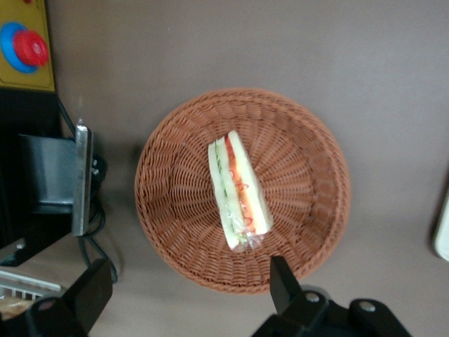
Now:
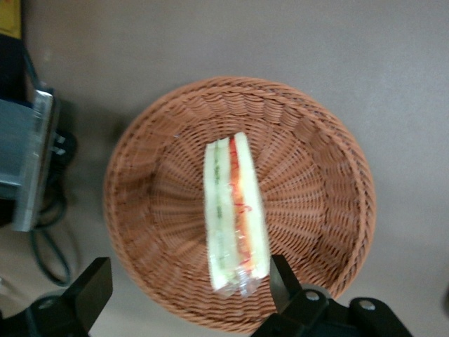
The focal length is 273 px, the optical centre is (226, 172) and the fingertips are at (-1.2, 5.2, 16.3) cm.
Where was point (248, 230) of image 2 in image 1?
[248, 201]
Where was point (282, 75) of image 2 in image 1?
[257, 81]
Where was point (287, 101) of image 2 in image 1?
[263, 100]
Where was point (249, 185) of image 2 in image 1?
[245, 169]
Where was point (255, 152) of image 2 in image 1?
[247, 145]
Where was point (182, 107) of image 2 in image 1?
[184, 119]
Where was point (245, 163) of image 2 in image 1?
[239, 153]
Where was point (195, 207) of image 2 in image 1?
[208, 197]
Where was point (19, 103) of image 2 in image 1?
[63, 139]
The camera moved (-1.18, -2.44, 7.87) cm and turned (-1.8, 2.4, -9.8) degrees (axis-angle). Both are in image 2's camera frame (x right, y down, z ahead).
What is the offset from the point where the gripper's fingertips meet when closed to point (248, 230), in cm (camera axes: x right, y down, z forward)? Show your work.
Match in image 1: (248, 201)
Lens distortion: small
Corrected for the turn = (248, 201) rotated by (1.8, -2.4, 9.8) degrees = (232, 195)
Parallax in y = 195 - 230 = -35 px
Pixels from centre = 195 - 172 = 23 px
Depth = (focal length * move down - pixels from centre * move ahead) / parallax = (273 * (-2.44) - 23 * 7.87) / (-35) = (-666.12 - 181.01) / (-35) = -847.13 / (-35) = 24.2 cm
Right of the camera = (x - centre x) * depth / focal length = (248 - 226) * 24.2 / 273 = 2.0 cm
Down from the camera = (y - centre y) * depth / focal length = (230 - 172) * 24.2 / 273 = 5.1 cm
Offset = (right, down, depth) - fingertips = (2.0, 5.1, 24.2) - (-1.2, 5.2, 16.3) = (3.2, -0.1, 7.9) cm
Between the fingers? no
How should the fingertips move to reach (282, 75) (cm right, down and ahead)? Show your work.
Match in image 1: (257, 81)
Lens distortion: small
Corrected for the turn = (257, 81) rotated by (1.8, -2.4, 9.8) degrees = (262, 78)
Parallax in x = 262 - 282 = -20 px
Pixels from centre = 262 - 226 = 36 px
Depth = (focal length * move right - pixels from centre * move ahead) / parallax = (273 * (-1.18) - 36 * 7.87) / (-20) = (-322.14 - 283.32) / (-20) = -605.46 / (-20) = 30.3 cm
Right of the camera = (x - centre x) * depth / focal length = (282 - 226) * 30.3 / 273 = 6.2 cm
Down from the camera = (y - centre y) * depth / focal length = (75 - 172) * 30.3 / 273 = -10.8 cm
Offset = (right, down, depth) - fingertips = (6.2, -10.8, 30.3) - (-1.2, 5.2, 16.3) = (7.4, -16.0, 14.0) cm
Between the fingers? no
